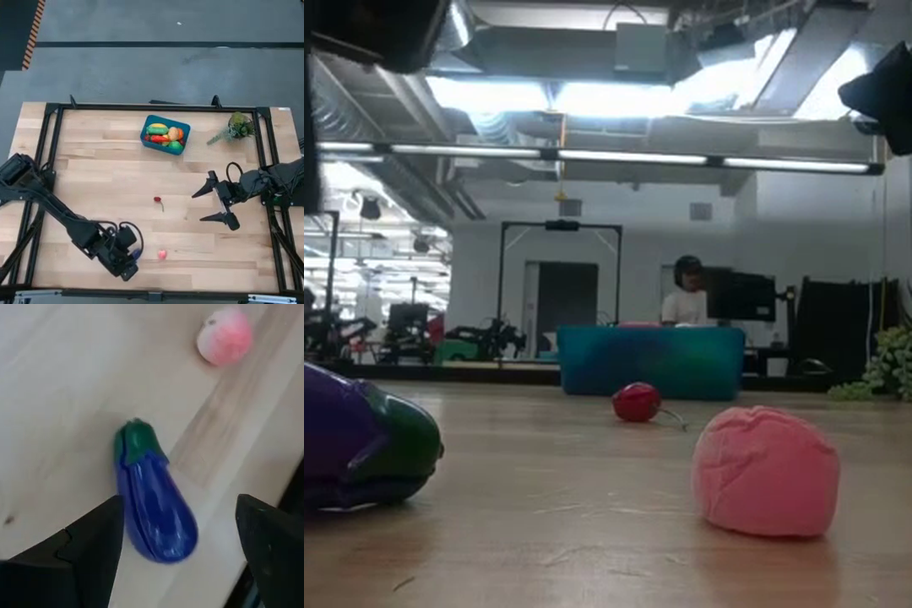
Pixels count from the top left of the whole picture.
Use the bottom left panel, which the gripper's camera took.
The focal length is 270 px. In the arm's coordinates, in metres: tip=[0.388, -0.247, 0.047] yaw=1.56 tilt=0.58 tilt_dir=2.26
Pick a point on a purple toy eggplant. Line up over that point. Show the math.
Purple toy eggplant: at (155, 507)
Spot straight below the gripper: (153, 501)
Error right in the image ~ 0.000 m
Error up in the image ~ -0.003 m
Image right, in the arm's axes = (cos(yaw), sin(yaw)) = (cos(1.56), sin(1.56)) = (0.011, 1.000)
Image up, in the arm's axes = (-sin(yaw), cos(yaw)) = (-1.000, 0.011)
Move = error right * image right + error up * image up = 0.000 * (0.011, 1.000) + (-0.003) * (-1.000, 0.011) = (0.003, 0.000) m
New position = tip + move = (0.388, -0.247) + (0.003, 0.000) = (0.391, -0.247) m
Length of the move = sqrt(0.003**2 + 0.000**2) = 0.003 m
Lined up before moving (within 0.02 m)? 0.003 < 0.02, so yes
